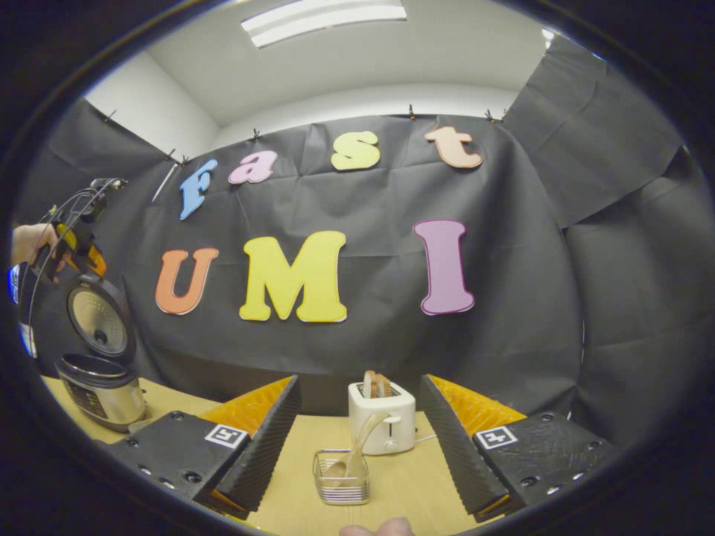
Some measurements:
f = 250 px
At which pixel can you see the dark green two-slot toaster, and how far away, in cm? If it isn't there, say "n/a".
n/a

Next: the spot at [350, 327] or the spot at [188, 184], which is closer to the camera?
the spot at [350, 327]

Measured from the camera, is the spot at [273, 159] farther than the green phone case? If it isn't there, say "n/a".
n/a

Where in the image can you see a white toaster? If it isn't there, say "n/a".
[369, 405]

